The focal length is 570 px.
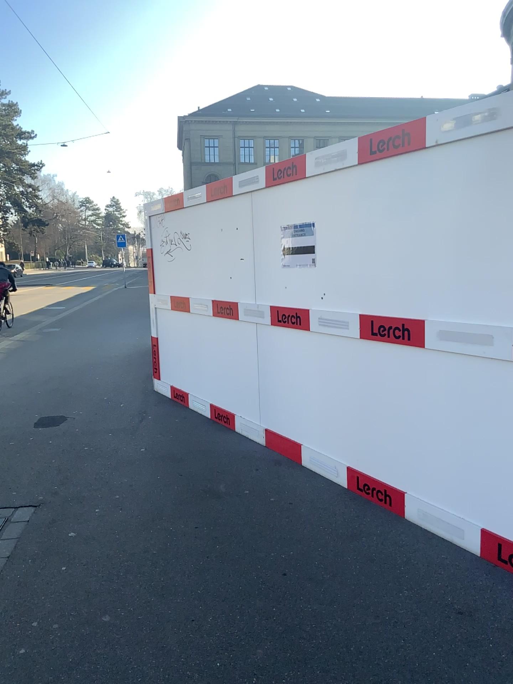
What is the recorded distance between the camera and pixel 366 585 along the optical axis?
257 centimetres

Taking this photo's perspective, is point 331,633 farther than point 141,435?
No

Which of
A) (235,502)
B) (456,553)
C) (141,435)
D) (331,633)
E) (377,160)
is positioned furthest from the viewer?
(141,435)

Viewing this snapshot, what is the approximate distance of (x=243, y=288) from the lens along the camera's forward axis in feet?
15.0

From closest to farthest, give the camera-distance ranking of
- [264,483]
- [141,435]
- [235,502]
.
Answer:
[235,502] < [264,483] < [141,435]

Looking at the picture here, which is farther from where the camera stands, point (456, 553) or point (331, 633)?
point (456, 553)

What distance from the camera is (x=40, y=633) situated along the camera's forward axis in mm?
2324

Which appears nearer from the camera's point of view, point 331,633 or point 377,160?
point 331,633

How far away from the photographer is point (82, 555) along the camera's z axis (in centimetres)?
294

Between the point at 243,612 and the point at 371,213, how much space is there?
214cm

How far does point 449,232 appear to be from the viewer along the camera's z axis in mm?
2756

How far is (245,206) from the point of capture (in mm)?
4398

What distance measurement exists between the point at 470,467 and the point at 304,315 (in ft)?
4.97

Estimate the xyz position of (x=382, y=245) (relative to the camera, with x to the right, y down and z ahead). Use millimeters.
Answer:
(706, -494, 3158)

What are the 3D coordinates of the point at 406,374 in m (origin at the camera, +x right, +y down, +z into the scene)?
(0.83, 0.22, 3.10)

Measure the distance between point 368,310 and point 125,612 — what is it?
200 centimetres

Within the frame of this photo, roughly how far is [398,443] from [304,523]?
2.27 feet

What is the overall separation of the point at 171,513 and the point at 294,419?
1176mm

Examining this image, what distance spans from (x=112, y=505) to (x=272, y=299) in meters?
1.80

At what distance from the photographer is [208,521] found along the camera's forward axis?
326 centimetres

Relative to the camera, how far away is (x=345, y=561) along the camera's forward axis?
2.77 meters

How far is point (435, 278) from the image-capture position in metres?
2.85

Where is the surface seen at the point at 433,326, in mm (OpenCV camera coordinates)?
(905, -43, 2891)
